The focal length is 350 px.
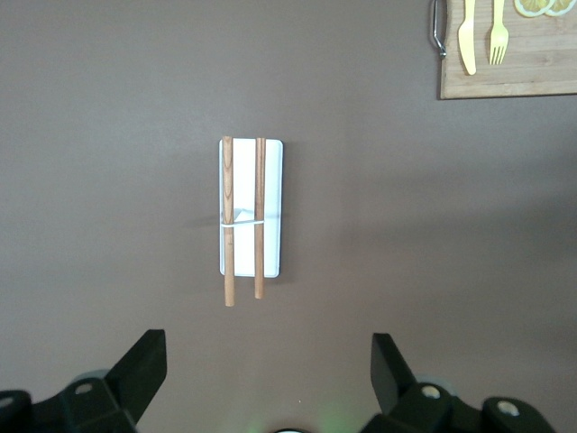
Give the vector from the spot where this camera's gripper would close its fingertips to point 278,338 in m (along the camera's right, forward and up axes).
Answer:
(-0.014, 0.491, -0.160)

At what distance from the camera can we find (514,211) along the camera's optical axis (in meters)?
0.60

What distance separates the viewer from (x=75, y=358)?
26.41 inches

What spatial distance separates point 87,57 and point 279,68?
31.2 centimetres

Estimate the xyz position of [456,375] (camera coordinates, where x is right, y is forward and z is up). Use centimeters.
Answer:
(31.6, 66.3, -29.7)

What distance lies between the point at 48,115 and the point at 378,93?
55.1 cm

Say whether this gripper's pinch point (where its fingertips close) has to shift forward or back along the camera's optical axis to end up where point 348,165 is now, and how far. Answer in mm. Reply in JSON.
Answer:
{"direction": "forward", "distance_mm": 426}

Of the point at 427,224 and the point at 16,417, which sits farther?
the point at 427,224

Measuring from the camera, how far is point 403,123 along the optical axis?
0.57 meters

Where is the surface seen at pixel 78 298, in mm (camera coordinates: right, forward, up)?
(-396, 646, -145)

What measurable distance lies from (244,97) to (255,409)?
1.924ft

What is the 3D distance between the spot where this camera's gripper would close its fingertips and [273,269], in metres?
0.46

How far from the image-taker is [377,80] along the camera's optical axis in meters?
0.56

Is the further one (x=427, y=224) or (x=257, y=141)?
(x=427, y=224)

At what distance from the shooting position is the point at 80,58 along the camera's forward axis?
1.849 feet

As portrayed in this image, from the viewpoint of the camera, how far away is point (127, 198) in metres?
0.61

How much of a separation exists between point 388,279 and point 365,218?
119 millimetres

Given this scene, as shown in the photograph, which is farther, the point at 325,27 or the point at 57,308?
the point at 57,308

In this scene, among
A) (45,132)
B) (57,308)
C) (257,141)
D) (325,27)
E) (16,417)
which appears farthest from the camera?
(57,308)

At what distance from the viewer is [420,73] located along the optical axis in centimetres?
55.9

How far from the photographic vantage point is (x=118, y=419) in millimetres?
85

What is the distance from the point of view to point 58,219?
0.62 metres

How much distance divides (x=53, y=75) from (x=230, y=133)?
0.999 feet

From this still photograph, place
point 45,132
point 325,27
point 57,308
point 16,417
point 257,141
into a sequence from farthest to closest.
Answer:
point 57,308, point 45,132, point 325,27, point 257,141, point 16,417

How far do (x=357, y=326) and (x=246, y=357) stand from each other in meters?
0.22

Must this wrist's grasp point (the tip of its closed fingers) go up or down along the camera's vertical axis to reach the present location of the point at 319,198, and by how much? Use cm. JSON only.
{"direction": "up", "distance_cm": 9.9}

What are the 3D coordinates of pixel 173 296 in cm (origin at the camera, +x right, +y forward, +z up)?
(-21.7, 64.2, -14.0)
